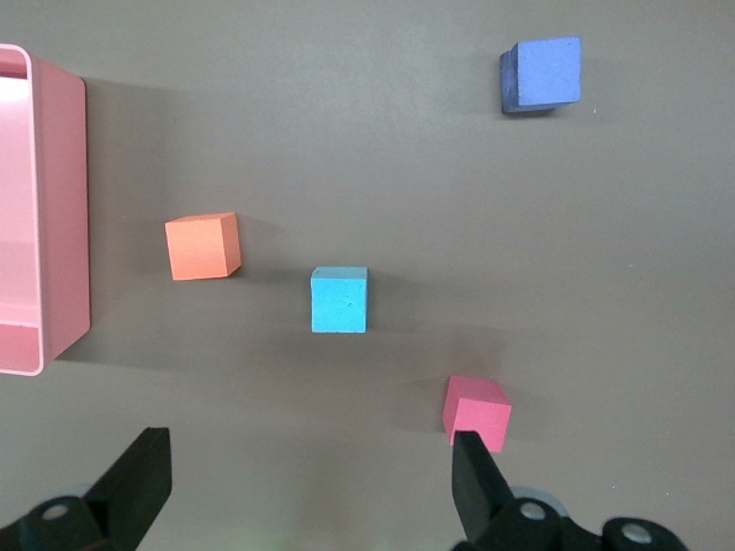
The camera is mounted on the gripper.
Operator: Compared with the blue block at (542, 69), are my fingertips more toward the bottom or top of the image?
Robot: Bottom.
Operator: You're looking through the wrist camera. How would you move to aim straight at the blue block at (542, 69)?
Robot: Right: 8in and up: 9in.
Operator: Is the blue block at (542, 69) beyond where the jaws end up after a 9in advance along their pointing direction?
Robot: Yes.
